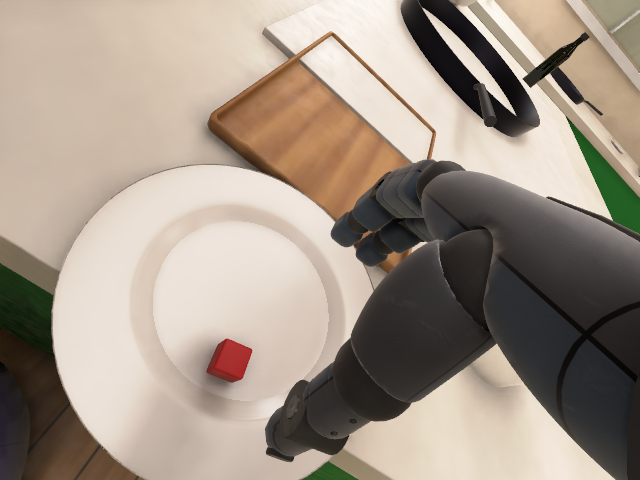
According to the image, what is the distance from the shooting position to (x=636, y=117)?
3624 millimetres

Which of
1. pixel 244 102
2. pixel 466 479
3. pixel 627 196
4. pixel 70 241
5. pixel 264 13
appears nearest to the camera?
pixel 70 241

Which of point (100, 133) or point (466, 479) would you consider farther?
point (466, 479)

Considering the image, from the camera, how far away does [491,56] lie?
124.5 cm

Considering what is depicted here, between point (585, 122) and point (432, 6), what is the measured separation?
2.322 meters

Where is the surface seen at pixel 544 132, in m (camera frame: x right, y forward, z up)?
(0.937, 1.331, 0.449)

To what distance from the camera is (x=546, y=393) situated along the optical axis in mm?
50

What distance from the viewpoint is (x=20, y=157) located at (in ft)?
0.742

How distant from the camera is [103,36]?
315 millimetres

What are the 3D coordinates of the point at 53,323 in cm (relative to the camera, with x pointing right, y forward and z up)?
(-15.1, 18.1, -4.7)

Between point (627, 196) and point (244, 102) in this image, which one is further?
point (627, 196)

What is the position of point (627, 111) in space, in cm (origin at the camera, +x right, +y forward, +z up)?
(348.7, 361.5, 145.7)

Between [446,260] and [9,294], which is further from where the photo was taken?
[9,294]

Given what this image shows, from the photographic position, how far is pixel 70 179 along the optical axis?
0.781ft

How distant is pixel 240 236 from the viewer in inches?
11.45

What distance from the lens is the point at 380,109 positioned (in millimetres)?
560

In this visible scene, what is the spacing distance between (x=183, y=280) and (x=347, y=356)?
0.636ft

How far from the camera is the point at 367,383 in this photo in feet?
0.260

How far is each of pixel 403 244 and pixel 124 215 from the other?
197 millimetres

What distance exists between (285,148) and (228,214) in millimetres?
132

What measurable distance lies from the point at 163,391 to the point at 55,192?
0.161m

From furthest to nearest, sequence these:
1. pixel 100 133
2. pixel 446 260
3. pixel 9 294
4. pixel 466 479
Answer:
pixel 9 294 > pixel 466 479 > pixel 100 133 > pixel 446 260

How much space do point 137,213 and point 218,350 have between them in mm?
117
